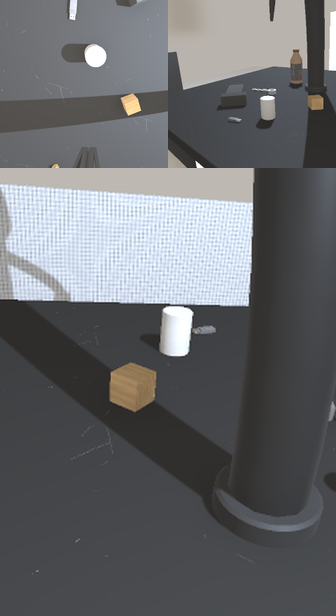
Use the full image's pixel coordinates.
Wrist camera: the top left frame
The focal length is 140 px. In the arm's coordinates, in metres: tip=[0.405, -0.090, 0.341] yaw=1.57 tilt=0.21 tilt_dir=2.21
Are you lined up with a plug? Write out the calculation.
Plug: pixel (72, 9)
Spot straight below the gripper: (82, 65)
Gap right in the image ≈ -0.015 m
Gap up in the image ≈ 0.123 m
Image right, in the arm's axes = (cos(yaw), sin(yaw)) = (cos(1.57), sin(1.57)) = (0.001, 1.000)
Image up, in the arm's axes = (-sin(yaw), cos(yaw)) = (-1.000, 0.001)
Move = gap right × image right + gap up × image up = -0.015 × (0.001, 1.000) + 0.123 × (-1.000, 0.001) = (-0.123, -0.015) m
Goal = tip + move = (0.405, -0.090) + (-0.123, -0.015) = (0.282, -0.105) m
Distance to move = √((-0.123)² + (-0.015)²) = 0.124 m
Lined up (within 0.02 m)? 0.124 ≥ 0.02, so no
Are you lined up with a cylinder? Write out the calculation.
Cylinder: pixel (95, 55)
Spot straight below the gripper: (82, 65)
Gap right in the image ≈ 0.025 m
Gap up in the image ≈ 0.032 m
Image right, in the arm's axes = (cos(yaw), sin(yaw)) = (cos(1.57), sin(1.57)) = (0.001, 1.000)
Image up, in the arm's axes = (-sin(yaw), cos(yaw)) = (-1.000, 0.001)
Move = gap right × image right + gap up × image up = 0.025 × (0.001, 1.000) + 0.032 × (-1.000, 0.001) = (-0.032, 0.025) m
Goal = tip + move = (0.405, -0.090) + (-0.032, 0.025) = (0.373, -0.065) m
Distance to move = √((-0.032)² + 0.025²) = 0.041 m
Lined up (within 0.02 m)? 0.041 ≥ 0.02, so no
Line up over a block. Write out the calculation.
Block: pixel (131, 104)
Spot straight below the gripper: (82, 65)
Gap right in the image ≈ 0.118 m
Gap up in the image ≈ -0.097 m
Image right, in the arm's axes = (cos(yaw), sin(yaw)) = (cos(1.57), sin(1.57)) = (0.001, 1.000)
Image up, in the arm's axes = (-sin(yaw), cos(yaw)) = (-1.000, 0.001)
Move = gap right × image right + gap up × image up = 0.118 × (0.001, 1.000) + (-0.097) × (-1.000, 0.001) = (0.097, 0.118) m
Goal = tip + move = (0.405, -0.090) + (0.097, 0.118) = (0.502, 0.028) m
Distance to move = √(0.097² + 0.118²) = 0.153 m
Lined up already (within 0.02 m)? 0.153 ≥ 0.02, so no
